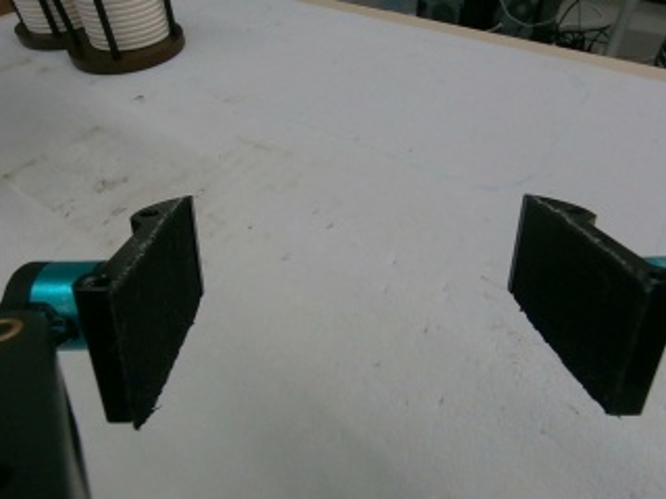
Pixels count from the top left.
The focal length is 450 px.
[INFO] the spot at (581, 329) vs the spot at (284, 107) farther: spot at (284, 107)
